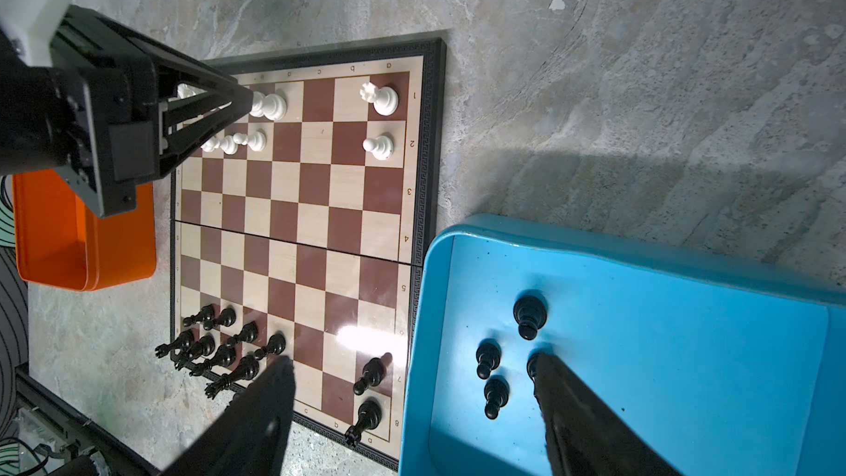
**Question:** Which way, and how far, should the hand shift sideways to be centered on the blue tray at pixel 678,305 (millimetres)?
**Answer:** right 143 mm

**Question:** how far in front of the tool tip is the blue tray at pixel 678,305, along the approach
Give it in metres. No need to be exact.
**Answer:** 0.06 m

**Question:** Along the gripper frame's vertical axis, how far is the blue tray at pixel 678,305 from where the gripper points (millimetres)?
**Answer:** down 38 mm

